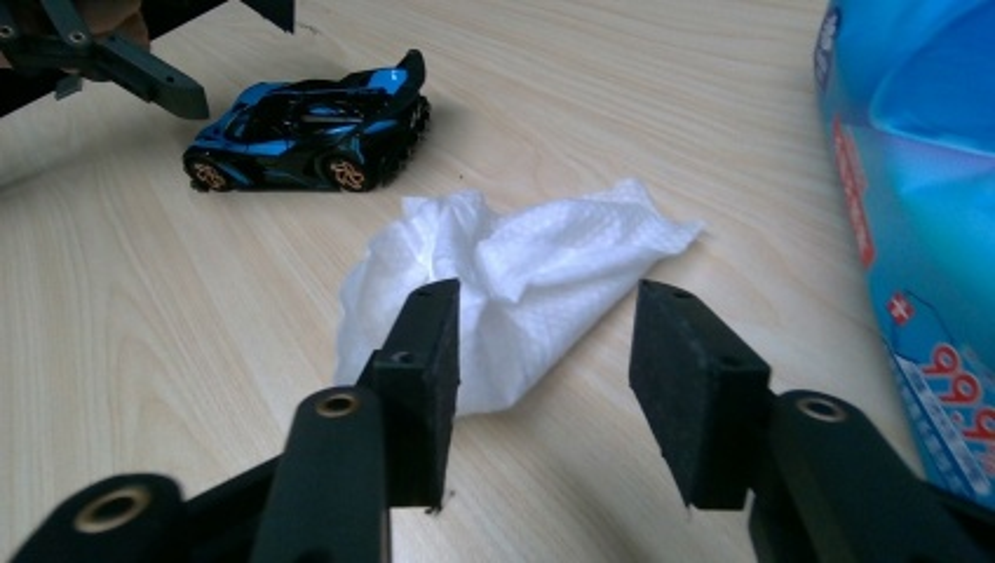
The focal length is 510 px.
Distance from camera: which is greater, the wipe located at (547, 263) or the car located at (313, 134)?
the car
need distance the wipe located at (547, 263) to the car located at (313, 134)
0.137 metres
